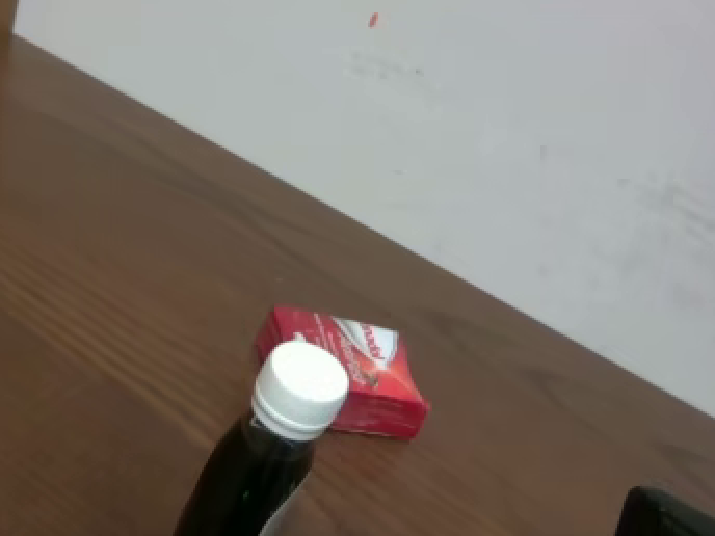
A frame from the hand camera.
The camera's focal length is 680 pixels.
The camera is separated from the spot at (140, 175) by 0.543 m.
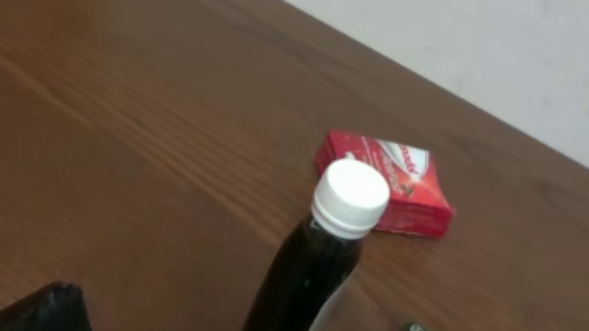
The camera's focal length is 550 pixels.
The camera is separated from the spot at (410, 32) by 0.610 m.
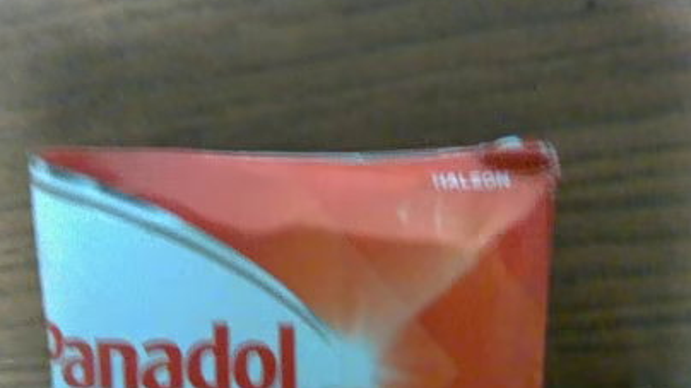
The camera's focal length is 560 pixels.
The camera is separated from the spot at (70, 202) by 0.070 m.
